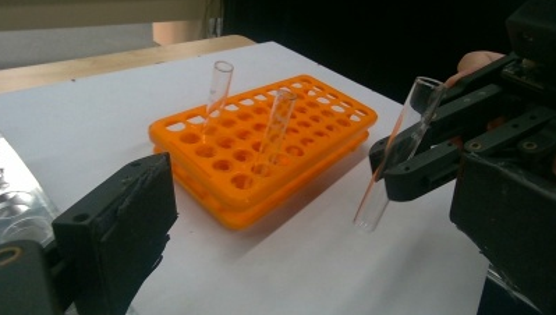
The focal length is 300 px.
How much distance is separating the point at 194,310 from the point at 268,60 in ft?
1.530

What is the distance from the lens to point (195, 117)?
31.2 cm

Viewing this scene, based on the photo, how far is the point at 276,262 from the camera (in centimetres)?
24.1

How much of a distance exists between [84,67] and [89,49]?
1868mm

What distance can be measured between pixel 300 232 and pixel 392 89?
1026 mm

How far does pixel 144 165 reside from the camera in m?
0.085

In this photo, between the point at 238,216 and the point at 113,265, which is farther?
the point at 238,216

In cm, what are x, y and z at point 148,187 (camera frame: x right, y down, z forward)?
(-3.4, 0.8, 8.0)

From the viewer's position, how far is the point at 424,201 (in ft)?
1.103

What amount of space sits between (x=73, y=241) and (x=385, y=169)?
0.145m

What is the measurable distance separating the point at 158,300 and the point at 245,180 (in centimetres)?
10.3

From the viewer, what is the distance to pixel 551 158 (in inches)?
5.65

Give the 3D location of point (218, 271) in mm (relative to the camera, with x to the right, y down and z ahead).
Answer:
(-45, 85, 225)

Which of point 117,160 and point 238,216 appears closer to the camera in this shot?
point 238,216

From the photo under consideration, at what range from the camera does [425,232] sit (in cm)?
29.9

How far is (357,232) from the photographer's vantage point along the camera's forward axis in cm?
28.2

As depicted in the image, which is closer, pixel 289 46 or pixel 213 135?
pixel 213 135

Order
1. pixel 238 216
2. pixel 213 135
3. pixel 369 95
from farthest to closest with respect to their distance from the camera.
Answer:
pixel 369 95, pixel 213 135, pixel 238 216

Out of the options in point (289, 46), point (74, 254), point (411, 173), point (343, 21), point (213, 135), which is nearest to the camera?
point (74, 254)

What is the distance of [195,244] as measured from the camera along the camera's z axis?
239mm

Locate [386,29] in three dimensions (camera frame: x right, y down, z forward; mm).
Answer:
(397, -465, 1095)

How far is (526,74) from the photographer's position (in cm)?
17.1

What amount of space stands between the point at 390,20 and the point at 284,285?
110.5 centimetres
